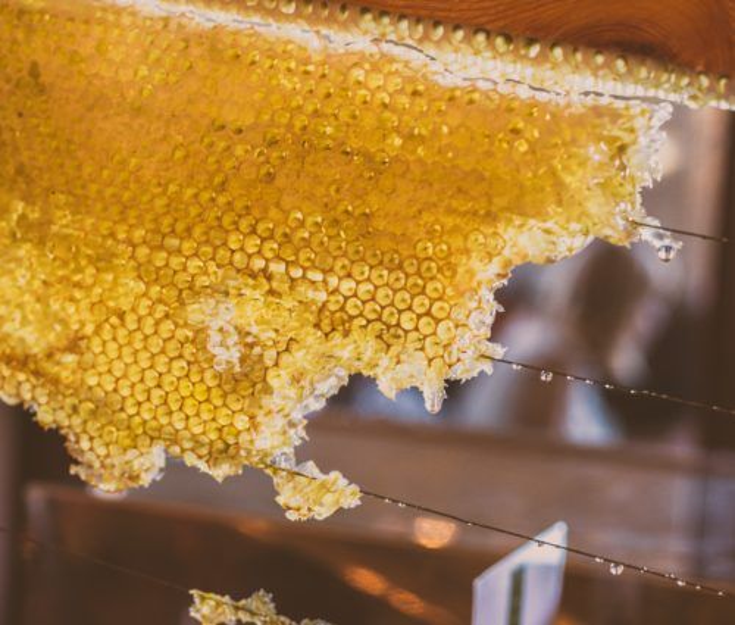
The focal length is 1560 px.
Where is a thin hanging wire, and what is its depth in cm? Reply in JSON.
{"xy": [488, 527], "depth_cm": 42.9}
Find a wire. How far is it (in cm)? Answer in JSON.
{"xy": [681, 231], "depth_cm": 39.8}
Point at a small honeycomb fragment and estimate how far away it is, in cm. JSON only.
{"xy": [240, 611], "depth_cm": 48.2}
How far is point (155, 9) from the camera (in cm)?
45.7
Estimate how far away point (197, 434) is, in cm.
46.2
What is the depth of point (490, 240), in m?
0.422
